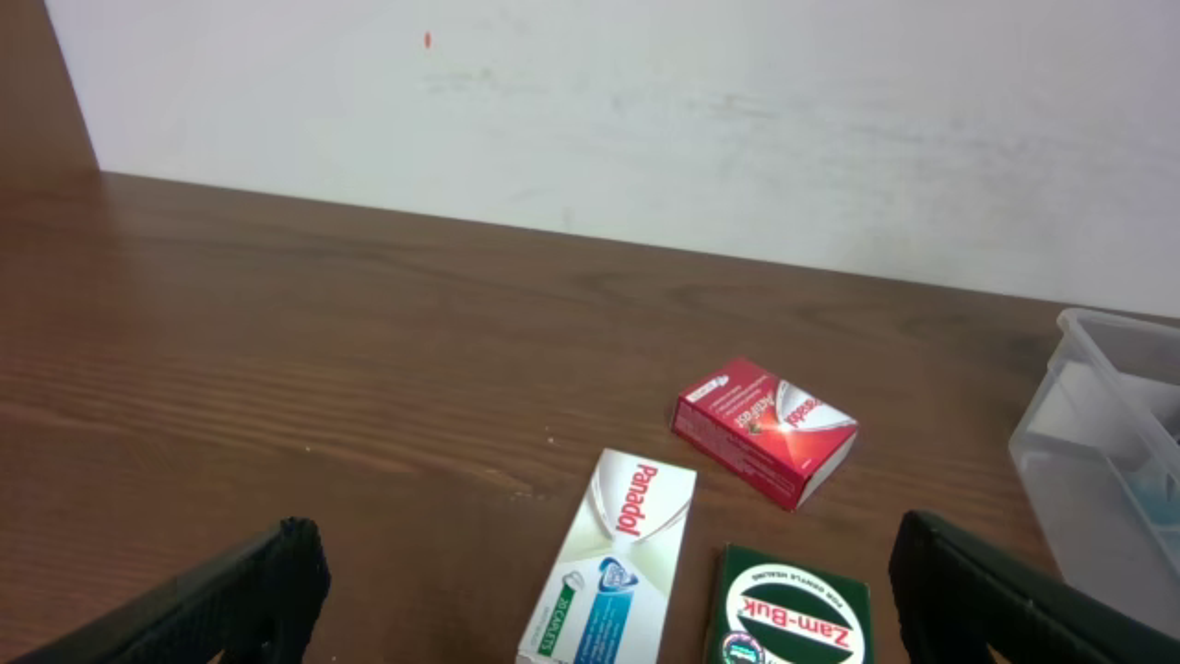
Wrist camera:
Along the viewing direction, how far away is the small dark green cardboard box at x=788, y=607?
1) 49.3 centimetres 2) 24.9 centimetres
2)
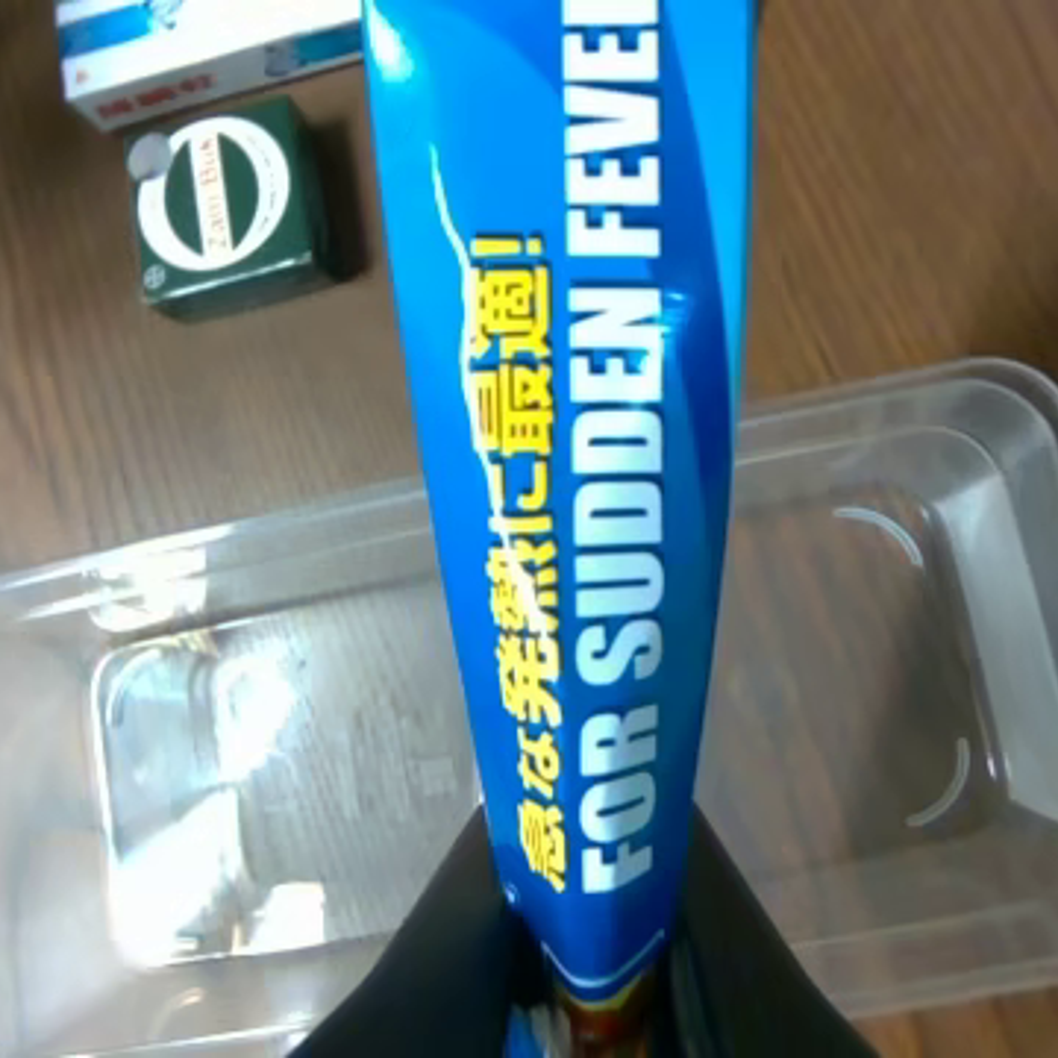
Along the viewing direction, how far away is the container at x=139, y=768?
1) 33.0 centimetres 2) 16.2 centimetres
1)
